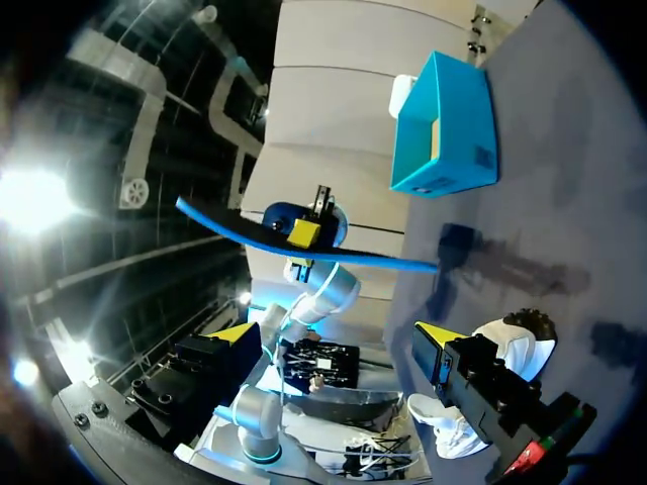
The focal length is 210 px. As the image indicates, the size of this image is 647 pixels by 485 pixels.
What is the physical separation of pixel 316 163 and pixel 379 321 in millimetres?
1659

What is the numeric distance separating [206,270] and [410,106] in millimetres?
5421

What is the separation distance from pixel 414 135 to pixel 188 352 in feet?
2.632

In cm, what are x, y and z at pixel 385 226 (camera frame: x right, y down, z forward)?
(38.4, -17.6, 166.7)

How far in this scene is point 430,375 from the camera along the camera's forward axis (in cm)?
8.6

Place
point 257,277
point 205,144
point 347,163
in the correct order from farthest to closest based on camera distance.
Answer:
point 205,144 → point 257,277 → point 347,163

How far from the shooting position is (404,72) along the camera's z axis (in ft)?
4.402

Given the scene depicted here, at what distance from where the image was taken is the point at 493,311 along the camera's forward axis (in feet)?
0.955

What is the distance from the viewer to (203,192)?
4012 mm

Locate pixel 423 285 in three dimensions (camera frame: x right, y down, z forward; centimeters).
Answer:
(27.4, 11.8, 63.9)

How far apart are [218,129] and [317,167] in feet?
12.460

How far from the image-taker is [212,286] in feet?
15.992

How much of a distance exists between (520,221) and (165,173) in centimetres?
462.2

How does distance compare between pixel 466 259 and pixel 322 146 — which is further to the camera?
pixel 322 146

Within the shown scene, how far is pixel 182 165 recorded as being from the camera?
3.213 meters

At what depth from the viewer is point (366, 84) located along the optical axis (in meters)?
1.466

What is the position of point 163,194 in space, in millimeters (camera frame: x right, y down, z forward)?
(-3356, -1046, 2981)

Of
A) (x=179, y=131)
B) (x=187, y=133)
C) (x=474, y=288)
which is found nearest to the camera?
(x=474, y=288)

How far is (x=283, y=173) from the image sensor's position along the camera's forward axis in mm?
1736

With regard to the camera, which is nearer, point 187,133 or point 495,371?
point 495,371

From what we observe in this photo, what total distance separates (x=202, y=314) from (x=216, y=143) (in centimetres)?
427.9

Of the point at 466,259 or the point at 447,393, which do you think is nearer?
the point at 447,393

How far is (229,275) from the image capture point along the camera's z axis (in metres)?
5.455
